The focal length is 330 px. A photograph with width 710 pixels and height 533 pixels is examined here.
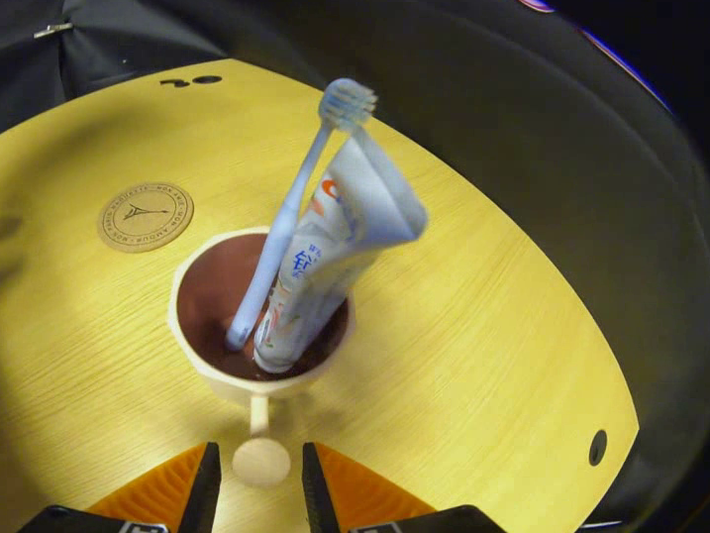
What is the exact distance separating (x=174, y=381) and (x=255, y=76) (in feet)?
1.909

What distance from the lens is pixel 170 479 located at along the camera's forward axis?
7.6 cm

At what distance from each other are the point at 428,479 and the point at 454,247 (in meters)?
0.233

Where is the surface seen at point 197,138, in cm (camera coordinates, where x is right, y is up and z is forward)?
(-17.8, 18.8, 32.9)

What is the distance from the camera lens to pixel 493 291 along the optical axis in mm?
291

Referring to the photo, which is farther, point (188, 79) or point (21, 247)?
point (188, 79)

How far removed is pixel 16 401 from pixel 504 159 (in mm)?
539

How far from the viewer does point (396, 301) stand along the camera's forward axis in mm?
252

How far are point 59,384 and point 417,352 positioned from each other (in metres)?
0.270

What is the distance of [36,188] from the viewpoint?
22.8 cm

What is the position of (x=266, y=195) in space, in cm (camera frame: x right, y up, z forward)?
(-8.0, 7.8, 28.9)

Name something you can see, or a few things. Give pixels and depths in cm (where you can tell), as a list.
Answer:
- cup [221, 374]
- coaster [144, 218]: 24.0 cm
- toothbrush [284, 226]

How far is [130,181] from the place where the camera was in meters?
0.266

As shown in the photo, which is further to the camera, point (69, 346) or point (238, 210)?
point (238, 210)

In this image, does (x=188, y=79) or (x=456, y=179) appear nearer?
(x=456, y=179)

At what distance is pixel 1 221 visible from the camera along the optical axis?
18.7 centimetres

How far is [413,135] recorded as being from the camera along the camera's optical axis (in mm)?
409

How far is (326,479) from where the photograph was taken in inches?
3.68
